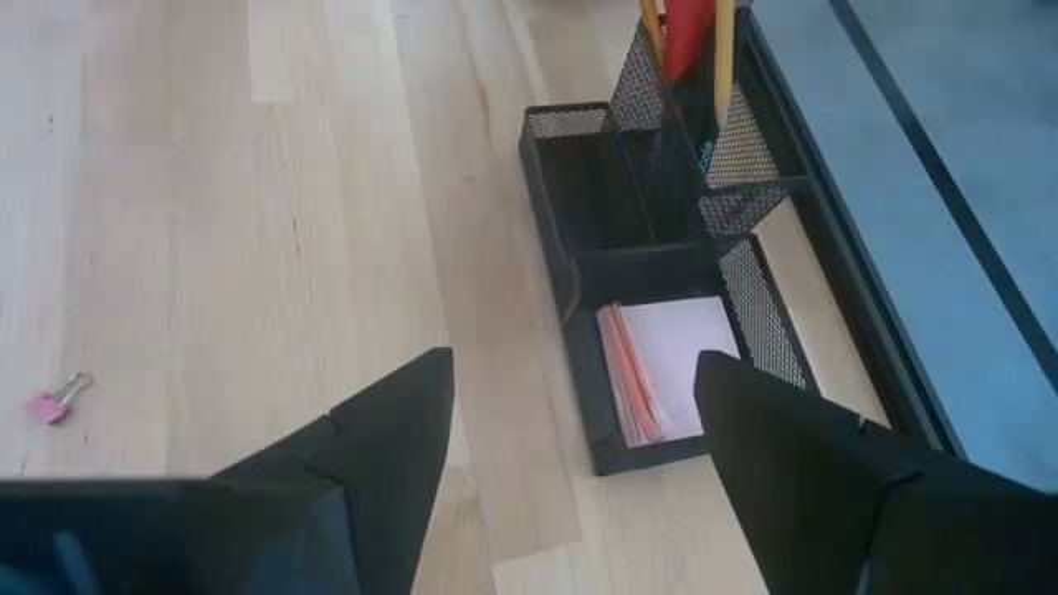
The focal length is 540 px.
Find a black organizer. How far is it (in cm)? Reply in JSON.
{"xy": [652, 205], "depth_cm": 29.0}
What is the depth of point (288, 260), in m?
0.291
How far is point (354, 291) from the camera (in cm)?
29.0
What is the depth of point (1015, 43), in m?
1.747
